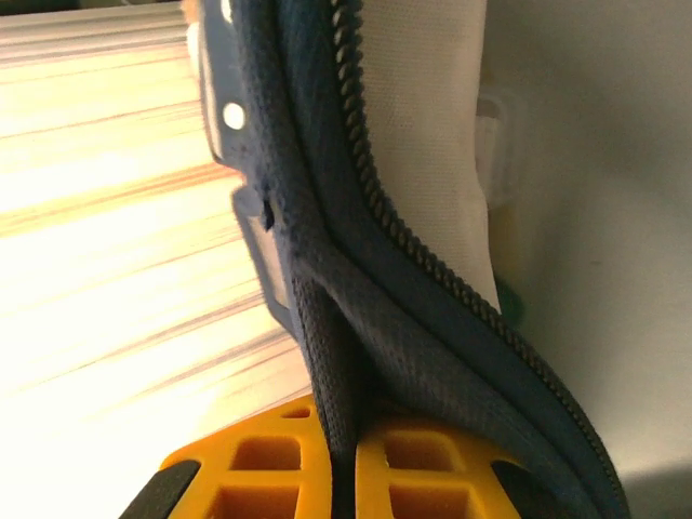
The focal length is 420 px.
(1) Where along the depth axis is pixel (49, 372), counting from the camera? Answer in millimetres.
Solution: 606
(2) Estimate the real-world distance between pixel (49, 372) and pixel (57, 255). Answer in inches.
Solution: 6.7
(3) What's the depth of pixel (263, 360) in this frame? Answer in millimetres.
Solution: 726
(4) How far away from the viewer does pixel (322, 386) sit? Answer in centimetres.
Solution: 7.0
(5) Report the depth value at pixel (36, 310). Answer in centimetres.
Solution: 60.2
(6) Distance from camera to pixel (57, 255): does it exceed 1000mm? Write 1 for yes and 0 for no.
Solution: 0
